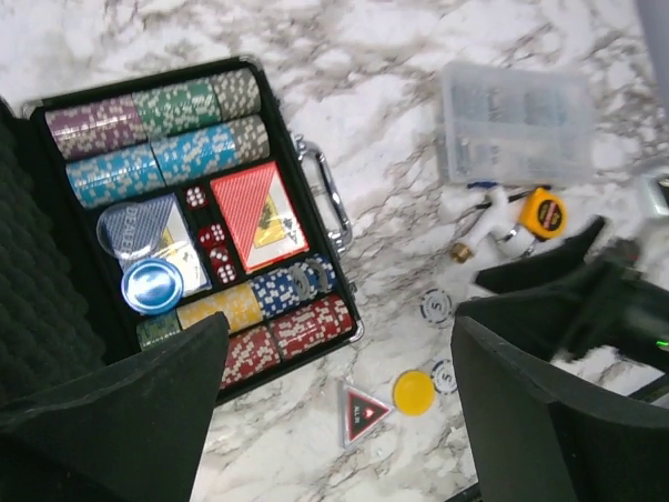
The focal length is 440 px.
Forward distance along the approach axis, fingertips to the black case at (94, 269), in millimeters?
149 millimeters in the pointing direction.
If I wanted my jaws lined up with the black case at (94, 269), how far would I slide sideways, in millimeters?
That's 211 millimeters to the left.
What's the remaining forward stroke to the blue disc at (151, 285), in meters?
The blue disc at (151, 285) is 0.151 meters ahead.
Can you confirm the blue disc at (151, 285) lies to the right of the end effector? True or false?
False.
